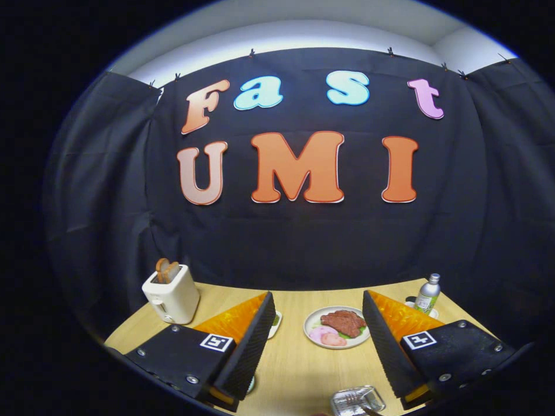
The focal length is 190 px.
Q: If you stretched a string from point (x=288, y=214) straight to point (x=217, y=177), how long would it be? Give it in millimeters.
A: 370
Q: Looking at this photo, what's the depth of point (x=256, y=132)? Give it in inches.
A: 29.3
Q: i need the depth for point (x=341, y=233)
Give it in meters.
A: 0.733
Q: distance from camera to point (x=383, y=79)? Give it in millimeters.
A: 565
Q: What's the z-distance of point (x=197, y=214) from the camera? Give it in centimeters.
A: 89.6
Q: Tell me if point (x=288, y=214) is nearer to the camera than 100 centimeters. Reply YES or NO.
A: YES.
